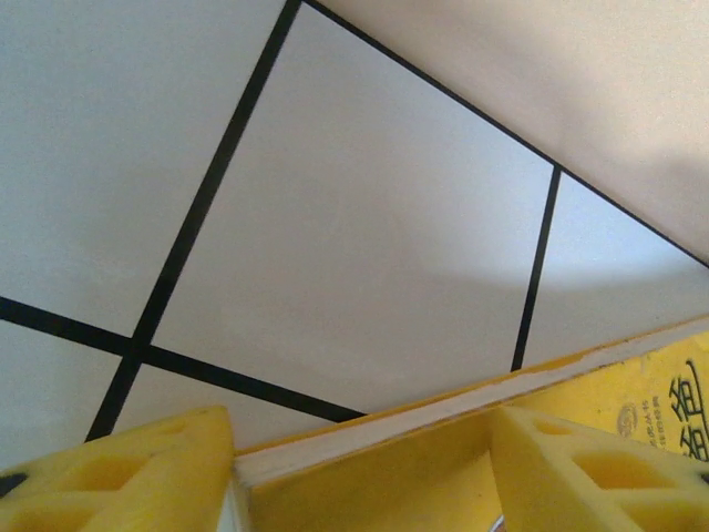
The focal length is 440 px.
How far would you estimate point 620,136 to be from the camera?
12.8cm

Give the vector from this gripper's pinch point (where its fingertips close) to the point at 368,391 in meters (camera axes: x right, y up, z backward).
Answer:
(0.003, 0.003, -0.017)

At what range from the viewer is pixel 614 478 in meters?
0.07

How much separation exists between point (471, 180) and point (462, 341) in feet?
0.16

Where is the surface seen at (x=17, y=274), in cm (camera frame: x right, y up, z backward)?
(-6.4, -0.1, -8.3)

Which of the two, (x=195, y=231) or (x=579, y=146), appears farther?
(x=579, y=146)

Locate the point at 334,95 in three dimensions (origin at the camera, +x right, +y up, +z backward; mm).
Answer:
(-5, 46, -116)

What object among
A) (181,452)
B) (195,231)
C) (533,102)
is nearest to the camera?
(181,452)

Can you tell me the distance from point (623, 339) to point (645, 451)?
3.62 inches

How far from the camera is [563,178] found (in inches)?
5.87

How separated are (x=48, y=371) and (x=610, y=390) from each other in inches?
5.24

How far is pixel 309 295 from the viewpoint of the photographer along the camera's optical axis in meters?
0.11

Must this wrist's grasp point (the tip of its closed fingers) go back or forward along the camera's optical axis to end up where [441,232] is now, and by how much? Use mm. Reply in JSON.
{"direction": "forward", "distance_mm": 32}

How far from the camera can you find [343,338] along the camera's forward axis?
109mm

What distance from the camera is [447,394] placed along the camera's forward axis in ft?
0.39

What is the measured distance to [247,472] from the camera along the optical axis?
0.08m

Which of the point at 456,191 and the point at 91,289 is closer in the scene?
the point at 91,289

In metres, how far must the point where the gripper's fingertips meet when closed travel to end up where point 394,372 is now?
0.02

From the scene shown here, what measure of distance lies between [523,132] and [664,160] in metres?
0.04

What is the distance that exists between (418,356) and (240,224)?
5.7 cm

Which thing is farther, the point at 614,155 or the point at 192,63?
the point at 614,155

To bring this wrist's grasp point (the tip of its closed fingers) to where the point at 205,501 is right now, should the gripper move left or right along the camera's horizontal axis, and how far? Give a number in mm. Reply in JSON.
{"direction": "left", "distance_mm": 27}

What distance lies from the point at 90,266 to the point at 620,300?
0.16 m

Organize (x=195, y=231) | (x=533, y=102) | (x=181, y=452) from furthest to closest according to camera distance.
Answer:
(x=533, y=102) → (x=195, y=231) → (x=181, y=452)

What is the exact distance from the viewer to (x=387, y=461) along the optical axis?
85 millimetres

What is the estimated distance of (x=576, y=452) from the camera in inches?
2.81

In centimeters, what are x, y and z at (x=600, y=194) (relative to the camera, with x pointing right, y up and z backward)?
(8.9, 2.7, -15.6)
